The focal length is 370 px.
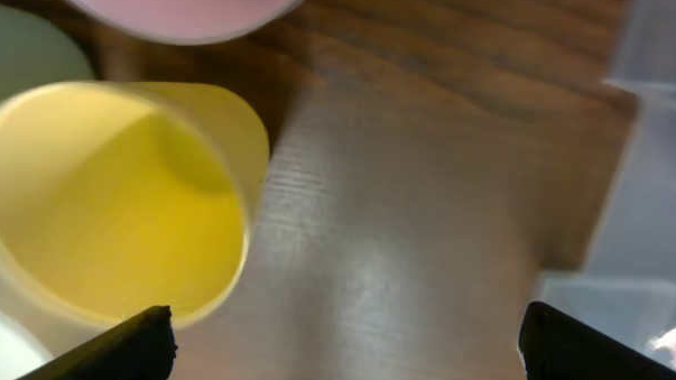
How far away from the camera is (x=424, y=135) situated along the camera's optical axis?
0.175 m

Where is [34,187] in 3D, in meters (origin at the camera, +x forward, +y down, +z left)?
(0.114, -0.001, 0.096)

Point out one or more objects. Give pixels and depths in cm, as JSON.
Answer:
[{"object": "yellow cup", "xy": [112, 205], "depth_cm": 13.7}]

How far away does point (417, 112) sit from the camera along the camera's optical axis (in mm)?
172

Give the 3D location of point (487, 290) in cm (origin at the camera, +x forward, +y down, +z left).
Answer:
(20.9, 5.8, -8.6)

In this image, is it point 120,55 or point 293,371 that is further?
point 293,371

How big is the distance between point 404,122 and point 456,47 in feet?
0.130

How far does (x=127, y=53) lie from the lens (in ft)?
0.538

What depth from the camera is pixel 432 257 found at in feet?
0.659

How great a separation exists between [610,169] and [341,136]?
0.136 meters

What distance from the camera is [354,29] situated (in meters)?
0.159

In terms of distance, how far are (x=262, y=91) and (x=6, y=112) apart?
0.094 meters

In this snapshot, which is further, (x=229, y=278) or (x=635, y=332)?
(x=635, y=332)

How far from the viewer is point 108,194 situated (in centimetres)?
13.7

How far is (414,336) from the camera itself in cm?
22.2

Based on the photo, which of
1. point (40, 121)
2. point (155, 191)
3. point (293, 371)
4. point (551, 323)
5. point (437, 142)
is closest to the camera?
point (551, 323)

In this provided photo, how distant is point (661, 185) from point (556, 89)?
80mm

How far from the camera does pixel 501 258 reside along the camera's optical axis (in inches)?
7.88
